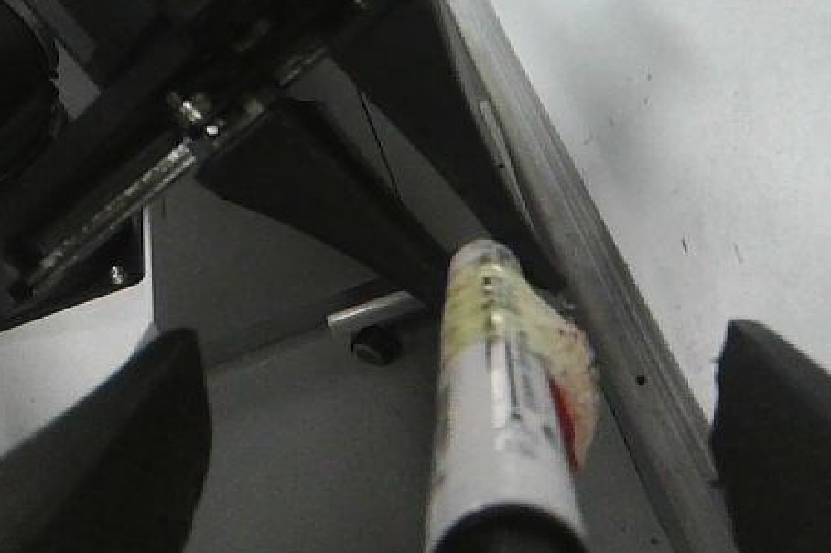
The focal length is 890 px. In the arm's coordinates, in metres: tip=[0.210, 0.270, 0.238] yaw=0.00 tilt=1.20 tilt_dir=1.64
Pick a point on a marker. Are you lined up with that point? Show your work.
Marker: pixel (507, 444)
Where the gripper would land, going straight down: (473, 393)
Offset right in the image ≈ 0.007 m
Offset up in the image ≈ -0.022 m
Image right, in the arm's axes = (cos(yaw), sin(yaw)) = (cos(0.00), sin(0.00)) = (1.000, 0.000)
Image up, in the arm's axes = (-sin(yaw), cos(yaw)) = (0.000, 1.000)
Move = offset right × image right + offset up × image up = 0.007 × (1.000, 0.000) + (-0.022) × (0.000, 1.000) = (0.007, -0.022) m
Target = tip + move = (0.210, 0.270) + (0.007, -0.022) = (0.217, 0.248) m
Distance to move = √(0.007² + (-0.022)²) = 0.023 m
Lined up (within 0.02 m)? 0.023 ≥ 0.02, so no
